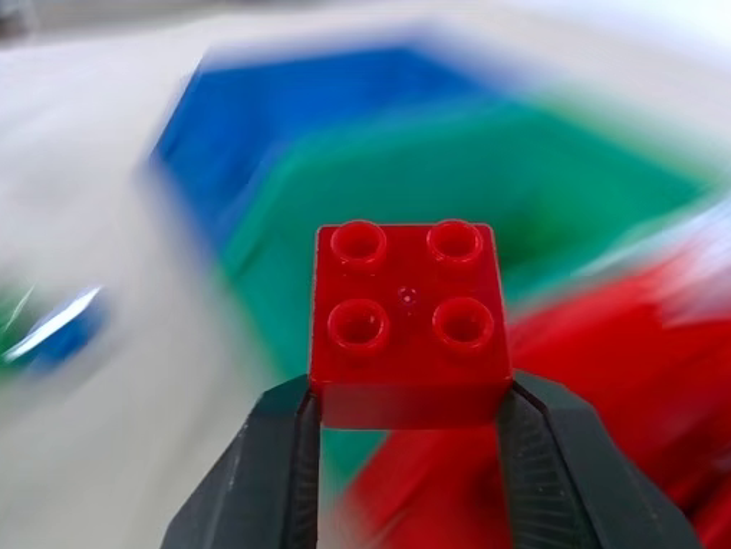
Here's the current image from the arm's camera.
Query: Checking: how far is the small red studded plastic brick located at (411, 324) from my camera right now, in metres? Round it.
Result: Roughly 0.09 m from the viewpoint.
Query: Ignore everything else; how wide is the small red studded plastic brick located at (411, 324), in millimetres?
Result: About 31 mm.
